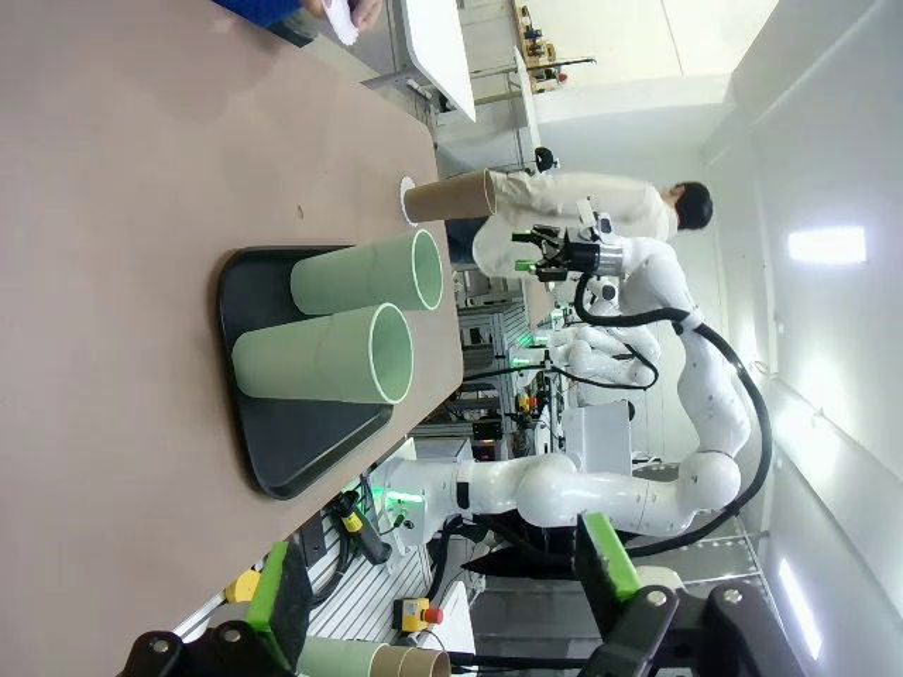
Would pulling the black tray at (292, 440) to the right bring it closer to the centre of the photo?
yes
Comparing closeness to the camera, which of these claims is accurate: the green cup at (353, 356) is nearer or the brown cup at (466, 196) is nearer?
the green cup is nearer
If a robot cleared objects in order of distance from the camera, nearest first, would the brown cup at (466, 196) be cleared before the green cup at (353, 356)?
no
